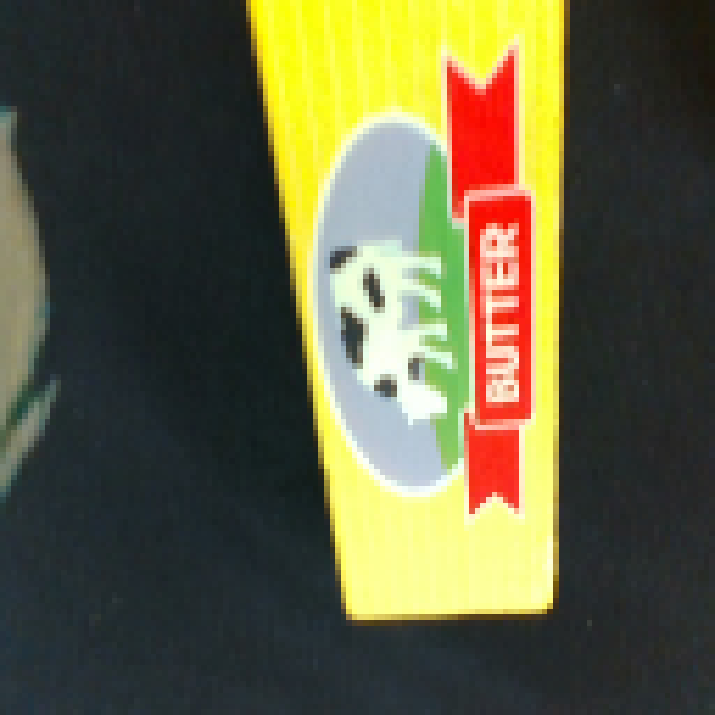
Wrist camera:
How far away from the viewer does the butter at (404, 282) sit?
I'd estimate 3 inches.
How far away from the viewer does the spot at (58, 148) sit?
I'd estimate 4 inches.
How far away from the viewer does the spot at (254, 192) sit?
I'd estimate 4 inches.
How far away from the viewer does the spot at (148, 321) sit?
I'd estimate 5 inches.
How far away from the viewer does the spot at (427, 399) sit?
I'd estimate 3 inches.
